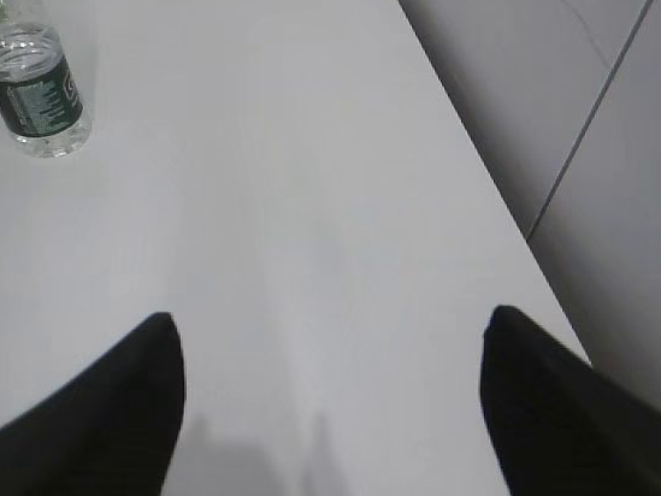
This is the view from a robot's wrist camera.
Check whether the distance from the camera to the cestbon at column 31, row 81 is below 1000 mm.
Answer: Yep
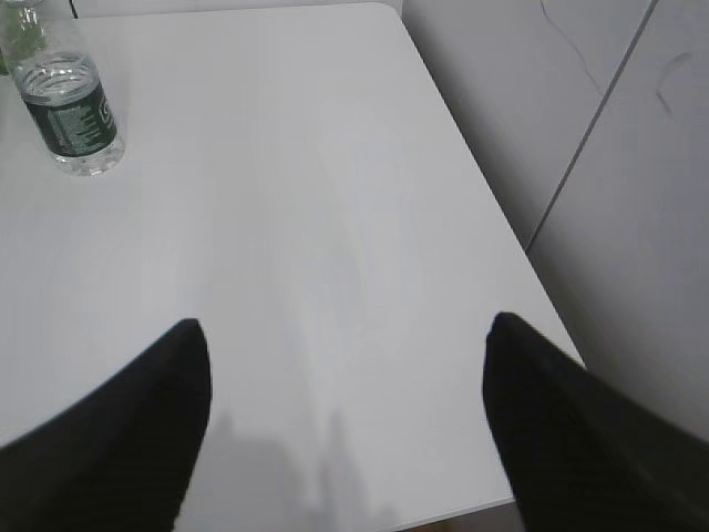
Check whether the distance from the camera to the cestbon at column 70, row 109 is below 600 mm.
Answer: Yep
